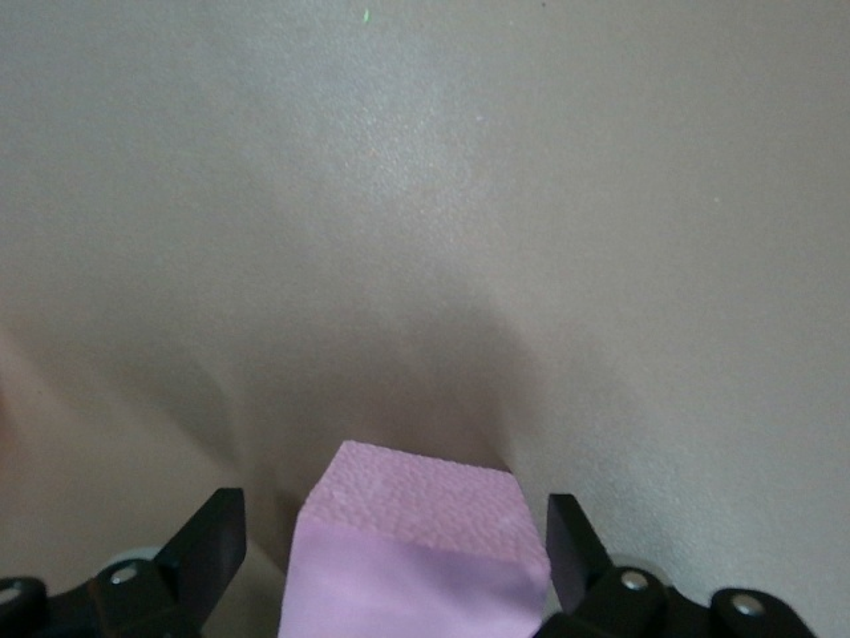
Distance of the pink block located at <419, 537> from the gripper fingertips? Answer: 48 millimeters in a straight line.
